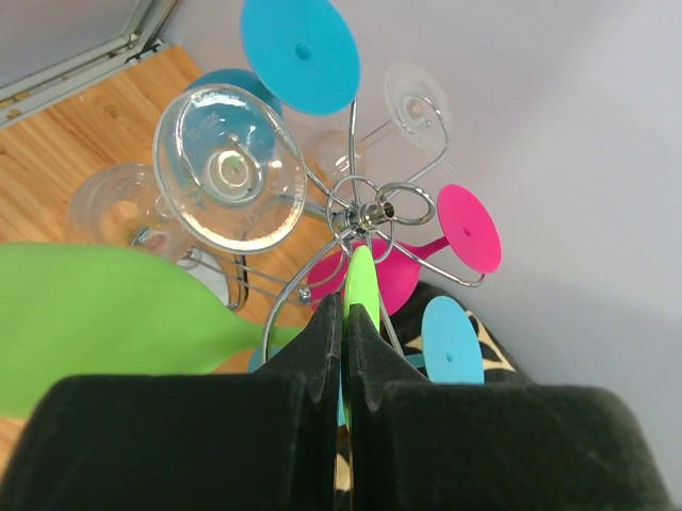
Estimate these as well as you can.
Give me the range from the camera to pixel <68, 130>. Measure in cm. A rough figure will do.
45 centimeters

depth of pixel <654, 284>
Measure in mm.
508 millimeters

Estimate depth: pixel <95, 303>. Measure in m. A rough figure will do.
0.17 meters

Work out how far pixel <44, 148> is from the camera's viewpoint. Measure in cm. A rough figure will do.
43 centimeters

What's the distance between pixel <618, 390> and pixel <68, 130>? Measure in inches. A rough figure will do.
33 inches

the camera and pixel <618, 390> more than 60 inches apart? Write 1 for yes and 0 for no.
0

